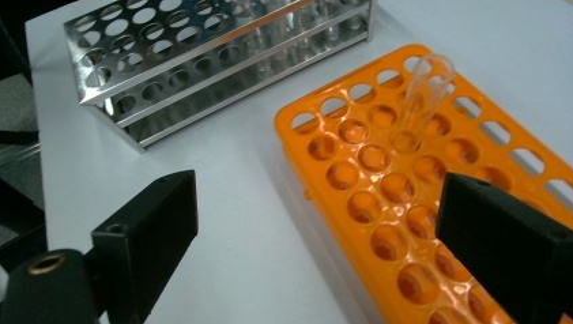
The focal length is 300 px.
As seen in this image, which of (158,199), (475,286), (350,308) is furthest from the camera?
(350,308)

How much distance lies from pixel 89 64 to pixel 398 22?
0.909ft

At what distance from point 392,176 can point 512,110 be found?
0.456 ft

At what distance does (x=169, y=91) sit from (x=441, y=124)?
0.20 meters

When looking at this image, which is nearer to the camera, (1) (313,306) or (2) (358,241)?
(2) (358,241)

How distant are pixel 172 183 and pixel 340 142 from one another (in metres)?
0.12

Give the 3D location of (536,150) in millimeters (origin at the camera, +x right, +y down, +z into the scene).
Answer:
(139, -6, 162)

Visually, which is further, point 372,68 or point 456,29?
point 456,29

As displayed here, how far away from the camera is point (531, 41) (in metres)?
0.26

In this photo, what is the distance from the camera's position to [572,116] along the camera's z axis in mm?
220

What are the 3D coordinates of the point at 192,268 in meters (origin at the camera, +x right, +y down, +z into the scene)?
(-0.067, 0.076, 0.210)

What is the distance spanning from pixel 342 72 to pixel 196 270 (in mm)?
207

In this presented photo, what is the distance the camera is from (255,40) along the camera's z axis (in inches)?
9.67

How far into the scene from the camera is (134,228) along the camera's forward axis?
0.206ft

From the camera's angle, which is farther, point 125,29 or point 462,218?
point 125,29

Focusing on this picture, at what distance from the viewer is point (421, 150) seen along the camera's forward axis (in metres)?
0.17

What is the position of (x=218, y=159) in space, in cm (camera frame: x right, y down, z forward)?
(-5.7, -0.2, 24.9)

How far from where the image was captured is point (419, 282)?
0.14 metres

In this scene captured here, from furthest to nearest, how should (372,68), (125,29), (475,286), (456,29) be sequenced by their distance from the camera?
(456,29)
(125,29)
(372,68)
(475,286)

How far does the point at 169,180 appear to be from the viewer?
8.8 cm

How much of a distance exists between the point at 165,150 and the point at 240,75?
94mm

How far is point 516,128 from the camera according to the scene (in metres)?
0.17

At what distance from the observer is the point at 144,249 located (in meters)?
0.07
